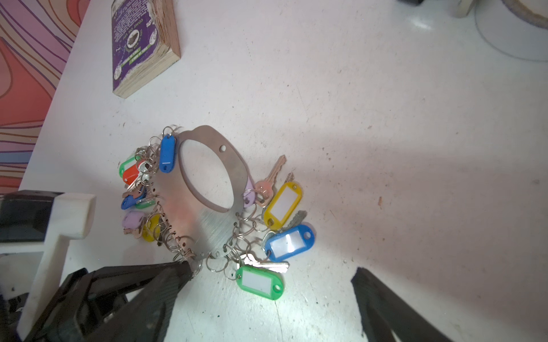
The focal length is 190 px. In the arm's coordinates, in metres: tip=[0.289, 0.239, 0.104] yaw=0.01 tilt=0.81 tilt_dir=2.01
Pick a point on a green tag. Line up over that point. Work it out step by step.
Green tag: at (259, 281)
Spot straight below the gripper: (300, 253)
Gap right in the image ≈ -0.040 m
Gap up in the image ≈ -0.027 m
Image right, in the arm's axes = (cos(yaw), sin(yaw)) = (cos(0.01), sin(0.01)) = (1.000, 0.010)
Image up, in the arm's axes = (-sin(yaw), cos(yaw)) = (-0.010, 1.000)
Move = gap right × image right + gap up × image up = -0.040 × (1.000, 0.010) + (-0.027) × (-0.010, 1.000) = (-0.040, -0.027) m
Goal = tip + move = (0.289, 0.239) + (-0.040, -0.027) = (0.249, 0.212) m
Length of the move = √((-0.040)² + (-0.027)²) = 0.048 m
Lined up before the move (within 0.02 m)? 0.048 ≥ 0.02, so no
